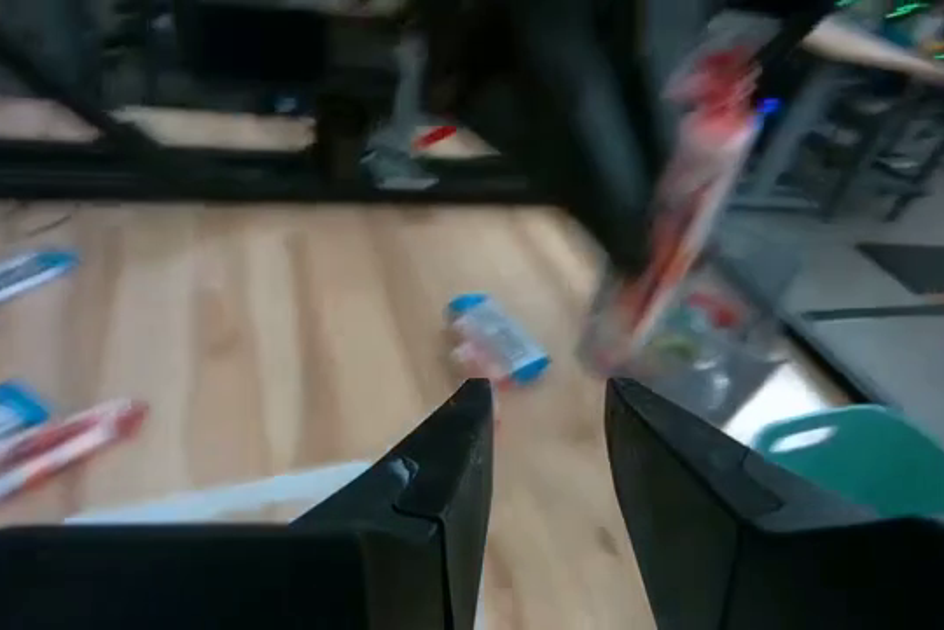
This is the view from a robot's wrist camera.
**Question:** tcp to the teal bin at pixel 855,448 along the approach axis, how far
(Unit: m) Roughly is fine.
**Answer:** 0.20 m

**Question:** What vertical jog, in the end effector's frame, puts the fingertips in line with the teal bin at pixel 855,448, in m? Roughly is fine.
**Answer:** Down: 0.15 m

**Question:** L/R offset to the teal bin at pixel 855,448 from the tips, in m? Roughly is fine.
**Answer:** Right: 0.20 m

